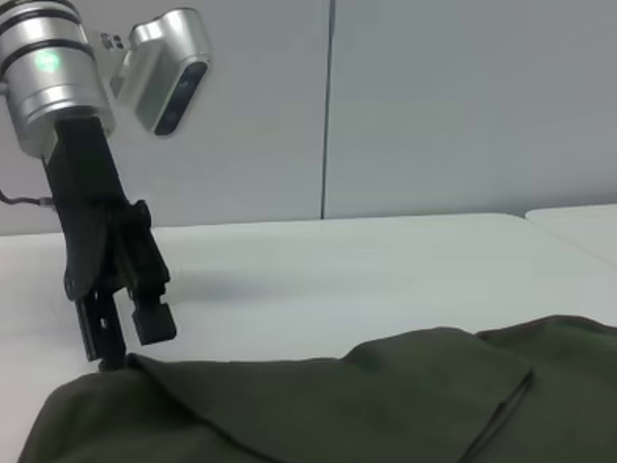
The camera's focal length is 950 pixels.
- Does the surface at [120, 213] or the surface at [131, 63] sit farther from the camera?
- The surface at [131, 63].
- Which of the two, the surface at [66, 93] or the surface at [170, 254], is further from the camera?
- The surface at [170, 254].
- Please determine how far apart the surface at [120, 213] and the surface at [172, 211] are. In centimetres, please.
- 33.5 centimeters.
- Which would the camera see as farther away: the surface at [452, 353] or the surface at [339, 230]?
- The surface at [339, 230].
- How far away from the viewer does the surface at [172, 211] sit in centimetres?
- 86.9 centimeters.
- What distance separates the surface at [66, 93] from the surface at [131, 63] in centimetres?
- 8.6 centimeters.
